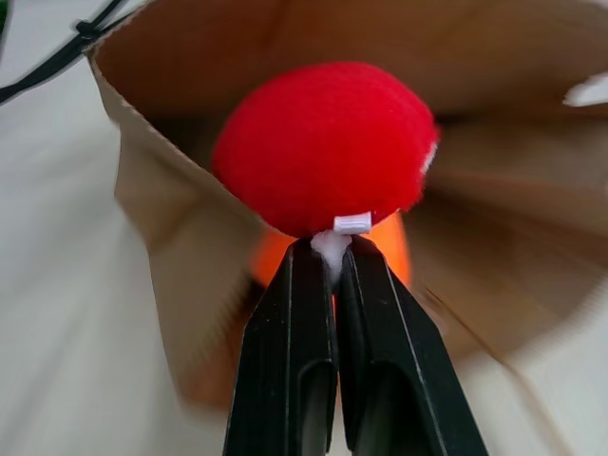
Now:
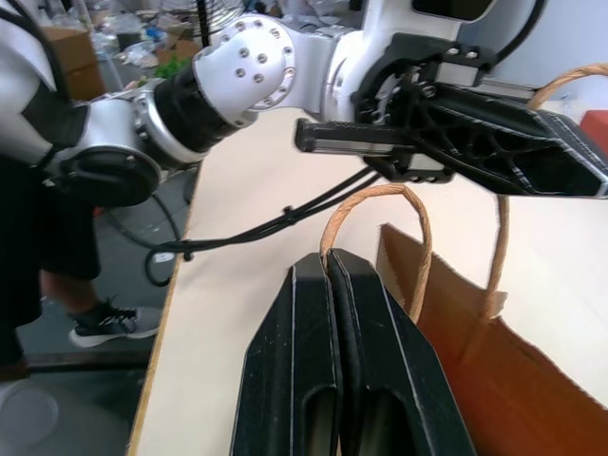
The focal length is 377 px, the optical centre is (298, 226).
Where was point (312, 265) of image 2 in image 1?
on the gripper
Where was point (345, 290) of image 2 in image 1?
on the gripper
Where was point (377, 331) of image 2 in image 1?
on the gripper
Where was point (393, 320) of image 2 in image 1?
on the gripper
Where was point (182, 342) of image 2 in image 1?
out of view
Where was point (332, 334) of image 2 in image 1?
on the gripper
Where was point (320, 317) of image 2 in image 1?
on the gripper
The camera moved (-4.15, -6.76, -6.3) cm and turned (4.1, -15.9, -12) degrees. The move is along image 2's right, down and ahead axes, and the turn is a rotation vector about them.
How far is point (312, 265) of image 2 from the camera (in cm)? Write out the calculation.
In image 1: it moves with the camera, so can't triangulate
Depth ~ 8.1 cm
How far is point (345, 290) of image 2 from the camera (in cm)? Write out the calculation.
In image 1: it moves with the camera, so can't triangulate
Depth ~ 7.2 cm
